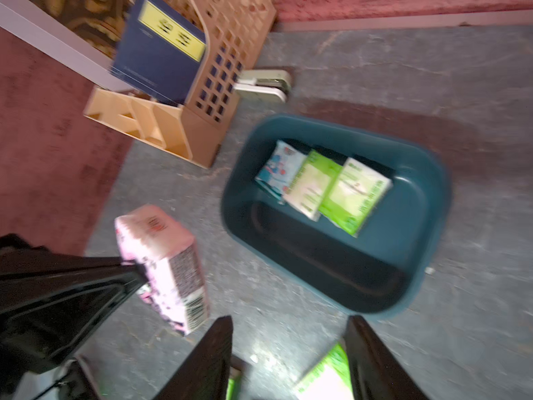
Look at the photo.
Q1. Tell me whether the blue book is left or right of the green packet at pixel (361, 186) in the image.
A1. Left.

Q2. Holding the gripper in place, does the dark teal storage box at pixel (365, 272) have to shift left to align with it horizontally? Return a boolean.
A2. True

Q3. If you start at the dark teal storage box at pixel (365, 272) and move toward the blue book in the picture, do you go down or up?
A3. Up.

